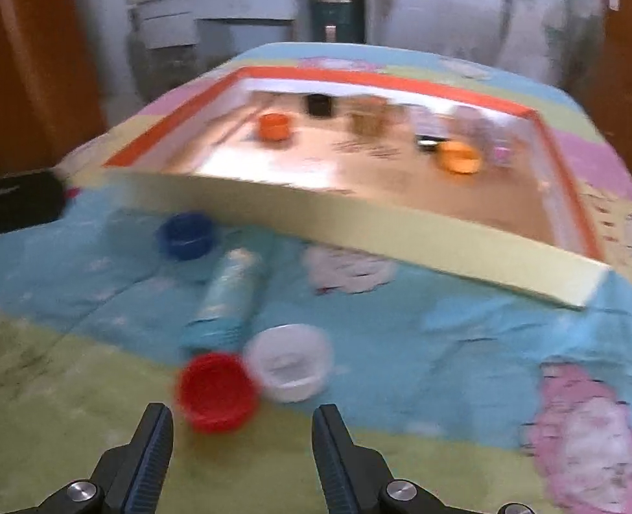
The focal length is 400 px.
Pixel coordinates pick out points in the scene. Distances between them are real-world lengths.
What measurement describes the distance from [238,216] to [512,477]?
185 mm

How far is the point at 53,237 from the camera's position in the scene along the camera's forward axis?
0.224m

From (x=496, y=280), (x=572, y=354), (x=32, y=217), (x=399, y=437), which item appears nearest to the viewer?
(x=32, y=217)

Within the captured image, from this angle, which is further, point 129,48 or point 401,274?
point 129,48

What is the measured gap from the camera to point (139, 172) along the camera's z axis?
218mm

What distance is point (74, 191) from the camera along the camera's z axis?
266 mm

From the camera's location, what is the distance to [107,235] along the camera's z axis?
22.3 cm

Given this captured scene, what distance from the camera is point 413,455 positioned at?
0.423 feet

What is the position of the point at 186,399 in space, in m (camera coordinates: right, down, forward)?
(-0.047, 0.052, 0.135)

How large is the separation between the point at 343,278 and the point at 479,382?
82mm

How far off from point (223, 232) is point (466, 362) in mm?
145

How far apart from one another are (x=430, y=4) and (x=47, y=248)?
2.081 m

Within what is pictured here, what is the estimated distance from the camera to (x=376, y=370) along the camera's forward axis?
0.513ft

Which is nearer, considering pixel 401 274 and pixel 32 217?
pixel 32 217

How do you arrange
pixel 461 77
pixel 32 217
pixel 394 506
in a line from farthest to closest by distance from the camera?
1. pixel 461 77
2. pixel 32 217
3. pixel 394 506

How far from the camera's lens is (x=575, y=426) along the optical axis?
0.135 meters

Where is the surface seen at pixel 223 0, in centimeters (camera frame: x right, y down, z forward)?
(-35.3, -117.7, 151.3)

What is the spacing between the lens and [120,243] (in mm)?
219

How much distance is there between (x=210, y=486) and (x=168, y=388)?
0.155 feet

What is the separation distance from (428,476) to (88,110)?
401mm

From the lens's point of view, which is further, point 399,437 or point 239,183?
point 239,183

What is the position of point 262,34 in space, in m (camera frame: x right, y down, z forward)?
(-0.228, -1.177, 1.862)

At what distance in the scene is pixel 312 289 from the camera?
0.190 meters
